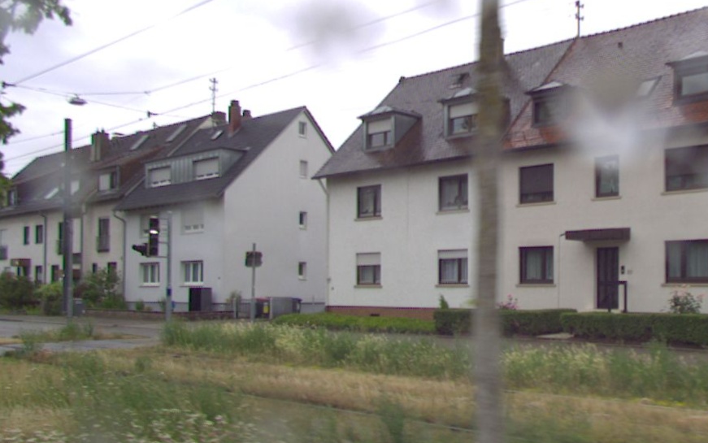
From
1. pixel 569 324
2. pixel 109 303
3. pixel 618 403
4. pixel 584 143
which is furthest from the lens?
pixel 109 303

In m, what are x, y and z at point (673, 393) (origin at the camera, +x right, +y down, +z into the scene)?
(4.49, 2.35, 10.81)

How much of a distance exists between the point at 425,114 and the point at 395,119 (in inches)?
70.2

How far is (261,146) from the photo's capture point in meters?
44.9

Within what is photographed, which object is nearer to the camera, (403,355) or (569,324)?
(403,355)

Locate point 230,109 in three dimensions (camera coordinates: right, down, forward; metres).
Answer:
(-6.98, -6.29, 49.53)

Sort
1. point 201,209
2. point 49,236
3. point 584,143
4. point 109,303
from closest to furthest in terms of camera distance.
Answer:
point 584,143 < point 201,209 < point 109,303 < point 49,236

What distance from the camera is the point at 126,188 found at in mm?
52080

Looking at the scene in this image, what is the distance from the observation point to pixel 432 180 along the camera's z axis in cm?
3165

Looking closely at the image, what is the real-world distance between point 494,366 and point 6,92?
31.0 ft

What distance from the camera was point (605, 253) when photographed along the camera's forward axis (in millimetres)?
26315

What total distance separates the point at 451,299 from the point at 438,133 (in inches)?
265

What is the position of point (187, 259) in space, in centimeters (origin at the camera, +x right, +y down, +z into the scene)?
(-870, 202, 4522)

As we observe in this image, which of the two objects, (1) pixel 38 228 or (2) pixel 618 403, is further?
(1) pixel 38 228

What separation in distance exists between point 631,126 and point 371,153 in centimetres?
1309

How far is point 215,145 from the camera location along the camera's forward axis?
50480 mm

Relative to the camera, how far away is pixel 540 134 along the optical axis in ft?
91.0

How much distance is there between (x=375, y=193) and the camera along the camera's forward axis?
34299mm

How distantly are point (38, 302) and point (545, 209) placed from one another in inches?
1692

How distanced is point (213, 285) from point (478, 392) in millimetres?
32698

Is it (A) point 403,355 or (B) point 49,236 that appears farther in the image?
(B) point 49,236

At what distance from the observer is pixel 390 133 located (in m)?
34.6

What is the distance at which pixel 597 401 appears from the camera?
10490mm
